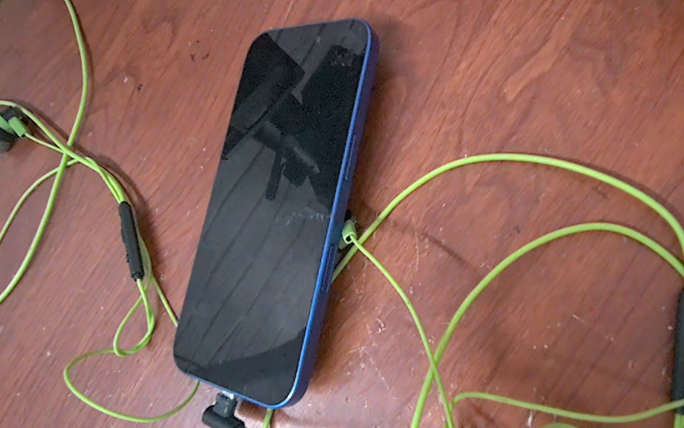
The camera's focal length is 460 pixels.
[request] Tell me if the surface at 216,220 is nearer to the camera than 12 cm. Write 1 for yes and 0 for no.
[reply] 0
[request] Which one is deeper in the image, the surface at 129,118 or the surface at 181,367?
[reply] The surface at 129,118
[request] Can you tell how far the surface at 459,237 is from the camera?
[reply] 16.8 cm
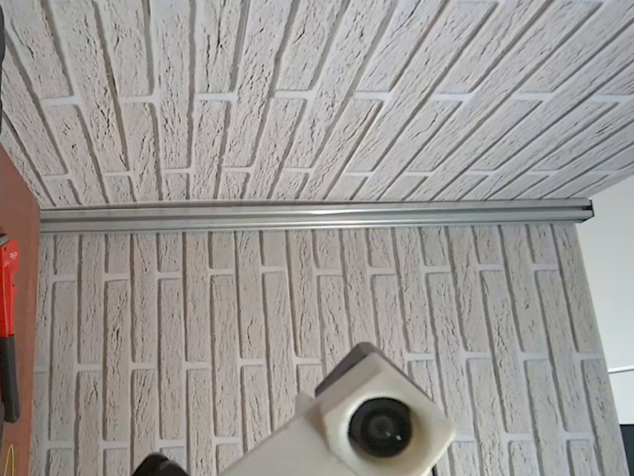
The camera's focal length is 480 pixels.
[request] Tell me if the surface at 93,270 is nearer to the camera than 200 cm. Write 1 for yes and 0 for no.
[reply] 1
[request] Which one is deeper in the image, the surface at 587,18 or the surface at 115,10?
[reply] The surface at 587,18
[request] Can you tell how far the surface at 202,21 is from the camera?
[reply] 50.1 cm
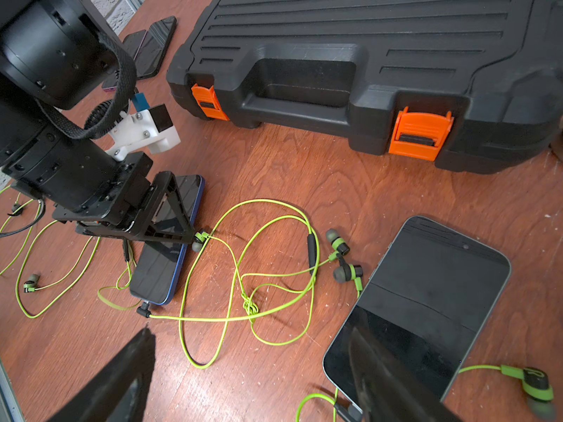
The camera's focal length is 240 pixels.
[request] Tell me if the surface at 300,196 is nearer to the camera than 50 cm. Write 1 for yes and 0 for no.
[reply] 1
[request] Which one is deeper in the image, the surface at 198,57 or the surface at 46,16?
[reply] The surface at 198,57
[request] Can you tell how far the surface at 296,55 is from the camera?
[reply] 21.9 cm
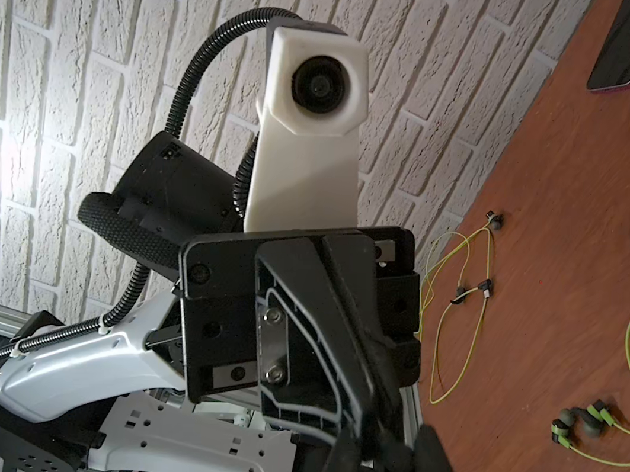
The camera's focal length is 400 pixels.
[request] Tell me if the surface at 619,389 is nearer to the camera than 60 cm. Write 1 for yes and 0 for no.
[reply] 1
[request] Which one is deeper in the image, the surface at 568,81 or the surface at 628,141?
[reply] The surface at 568,81
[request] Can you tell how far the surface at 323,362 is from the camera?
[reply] 12.1 cm
